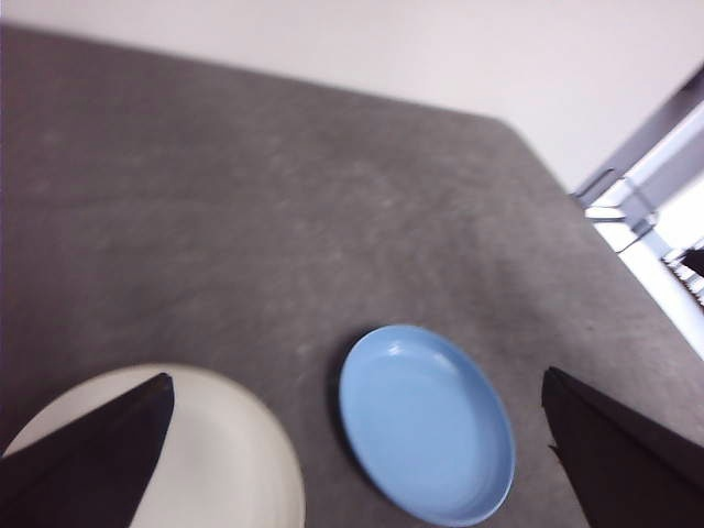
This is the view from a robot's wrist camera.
[request] Estimate the camera's range to the surface at (x=543, y=113).
[reply] Looks like 1204 millimetres.
[request] Is the surface at (x=272, y=248) in front of the surface at (x=187, y=296), as seen from the camera?
[reply] Nope.
[request] From the surface at (x=382, y=361), how far is the surface at (x=210, y=504)?
[reply] It comes to 219 millimetres.
[request] In this picture, how far from the camera is the surface at (x=646, y=55)?
[reply] Its depth is about 1190 millimetres.
[request] Is the surface at (x=210, y=504) nearer the camera than the surface at (x=382, y=361), or is it the reverse?
[reply] The surface at (x=210, y=504) is nearer the lens.
[request] dist the surface at (x=646, y=55) to the surface at (x=131, y=108)?
[reply] Straight line: 1165 millimetres.
[request] Find the distance between the surface at (x=131, y=108) and the camera.
[reply] About 587 millimetres from the camera.
[request] Based on this photo, what's the distance between the surface at (x=543, y=113) and the surface at (x=272, y=248)?
[reply] Somewhere around 906 millimetres.
